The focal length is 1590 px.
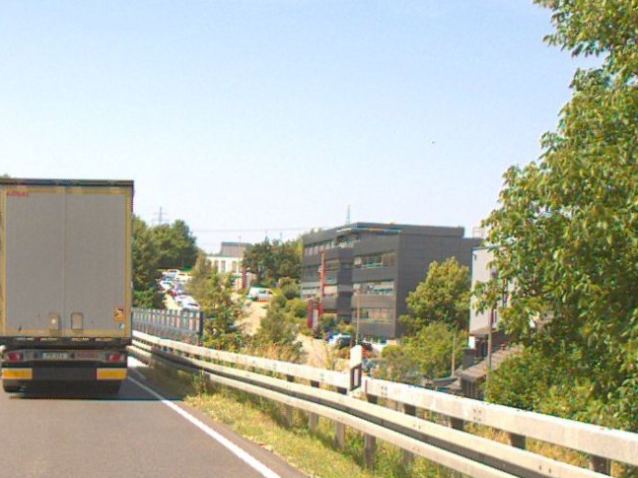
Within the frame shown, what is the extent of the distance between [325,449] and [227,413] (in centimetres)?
555

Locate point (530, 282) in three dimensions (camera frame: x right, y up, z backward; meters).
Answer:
(3.05, -0.61, -23.73)

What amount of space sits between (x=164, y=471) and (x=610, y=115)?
9322mm

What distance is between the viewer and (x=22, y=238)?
2886 cm

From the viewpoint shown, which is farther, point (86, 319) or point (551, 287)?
point (86, 319)

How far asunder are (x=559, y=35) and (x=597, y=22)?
4495 millimetres

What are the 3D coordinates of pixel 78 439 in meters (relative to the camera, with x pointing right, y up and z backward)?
(-3.08, -2.45, -20.20)

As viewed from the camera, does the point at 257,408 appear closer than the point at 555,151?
No

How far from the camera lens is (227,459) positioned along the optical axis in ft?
58.5

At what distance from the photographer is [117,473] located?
1589 cm

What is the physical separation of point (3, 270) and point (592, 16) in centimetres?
1280

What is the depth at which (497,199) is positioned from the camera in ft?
82.9

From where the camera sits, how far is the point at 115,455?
17948 mm

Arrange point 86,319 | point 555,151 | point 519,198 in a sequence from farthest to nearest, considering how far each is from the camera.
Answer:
point 86,319
point 519,198
point 555,151

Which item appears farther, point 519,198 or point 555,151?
point 519,198

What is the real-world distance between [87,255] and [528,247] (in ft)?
29.2

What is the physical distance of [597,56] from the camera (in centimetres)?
2483

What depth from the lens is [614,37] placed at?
67.2 ft

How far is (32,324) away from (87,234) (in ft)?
6.19

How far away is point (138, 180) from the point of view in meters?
29.1

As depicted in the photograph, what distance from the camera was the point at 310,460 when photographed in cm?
1786

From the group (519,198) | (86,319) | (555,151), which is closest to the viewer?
(555,151)

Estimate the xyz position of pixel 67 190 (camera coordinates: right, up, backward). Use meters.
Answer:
(-4.60, 0.85, -28.93)
